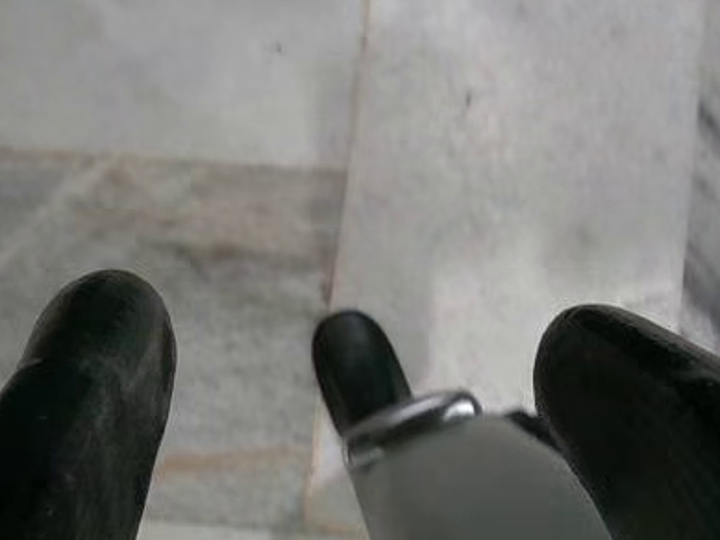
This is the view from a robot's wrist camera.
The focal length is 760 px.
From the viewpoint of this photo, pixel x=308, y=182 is 61.2 centimeters away.
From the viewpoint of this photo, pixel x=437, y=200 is 61.6 centimeters away.
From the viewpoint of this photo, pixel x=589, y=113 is 62.7 centimeters away.
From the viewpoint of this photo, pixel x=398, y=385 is 57.8 centimeters away.
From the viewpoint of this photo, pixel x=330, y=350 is 59.1 centimeters away.
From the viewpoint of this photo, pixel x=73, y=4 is 61.2 centimeters away.
